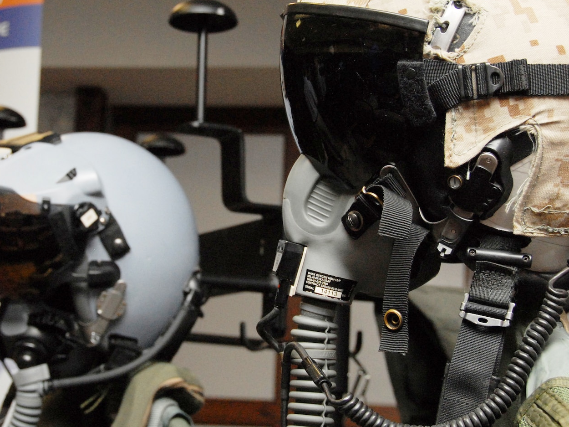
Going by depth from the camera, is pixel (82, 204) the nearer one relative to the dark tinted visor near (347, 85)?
No
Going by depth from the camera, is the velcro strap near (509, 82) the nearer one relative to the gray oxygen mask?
Yes
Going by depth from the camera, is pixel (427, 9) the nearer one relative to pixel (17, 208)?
Yes
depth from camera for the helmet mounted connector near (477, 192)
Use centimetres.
The helmet mounted connector near (477, 192) sits about 80.3 cm away.
